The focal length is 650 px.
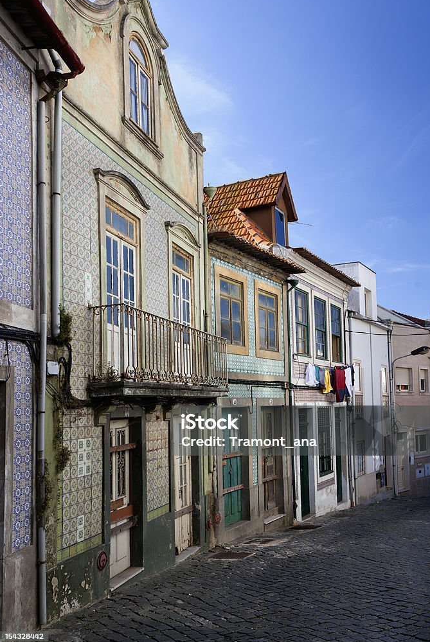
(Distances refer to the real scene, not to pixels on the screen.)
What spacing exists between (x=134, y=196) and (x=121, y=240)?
82 centimetres

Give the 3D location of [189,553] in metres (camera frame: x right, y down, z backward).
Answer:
(-0.45, 4.20, -11.78)

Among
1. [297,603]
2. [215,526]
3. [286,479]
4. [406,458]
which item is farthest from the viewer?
[406,458]

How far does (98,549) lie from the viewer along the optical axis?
8472mm

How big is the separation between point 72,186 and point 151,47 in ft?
14.2

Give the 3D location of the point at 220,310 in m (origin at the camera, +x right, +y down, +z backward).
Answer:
(0.12, -0.22, -14.09)

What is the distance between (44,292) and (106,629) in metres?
3.86

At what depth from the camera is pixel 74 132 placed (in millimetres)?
8486

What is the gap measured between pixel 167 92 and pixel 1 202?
6180 mm

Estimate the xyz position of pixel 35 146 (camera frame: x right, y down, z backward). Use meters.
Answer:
(-2.07, -2.01, -7.52)

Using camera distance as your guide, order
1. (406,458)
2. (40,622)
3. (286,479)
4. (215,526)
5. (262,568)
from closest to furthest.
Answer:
1. (40,622)
2. (262,568)
3. (215,526)
4. (286,479)
5. (406,458)

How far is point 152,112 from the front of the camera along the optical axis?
446 inches

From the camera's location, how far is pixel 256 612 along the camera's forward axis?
822 centimetres

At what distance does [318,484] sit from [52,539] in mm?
13278

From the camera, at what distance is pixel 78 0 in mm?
8735

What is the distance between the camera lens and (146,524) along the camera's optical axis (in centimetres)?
1010

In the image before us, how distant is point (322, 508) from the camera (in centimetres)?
1965

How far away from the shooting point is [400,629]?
7385mm

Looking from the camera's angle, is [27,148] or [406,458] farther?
[406,458]

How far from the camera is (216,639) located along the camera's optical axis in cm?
717

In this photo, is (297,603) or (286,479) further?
(286,479)

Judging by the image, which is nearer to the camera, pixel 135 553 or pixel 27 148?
pixel 27 148

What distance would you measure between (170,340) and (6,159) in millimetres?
4008
